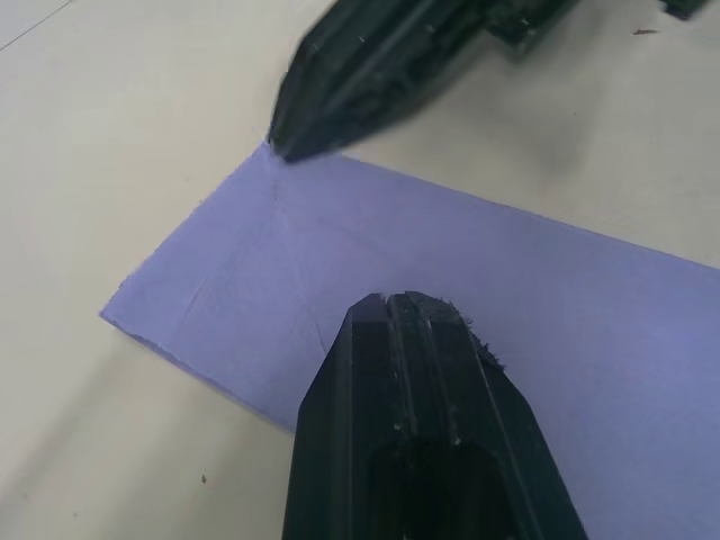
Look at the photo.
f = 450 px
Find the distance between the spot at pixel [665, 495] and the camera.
Around 7.7 cm
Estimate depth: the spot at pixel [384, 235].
Around 11.2 cm
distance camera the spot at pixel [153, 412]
Around 9.2 cm
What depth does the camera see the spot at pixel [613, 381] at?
Around 8.8 cm
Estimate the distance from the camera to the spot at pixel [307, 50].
Around 11.5 cm
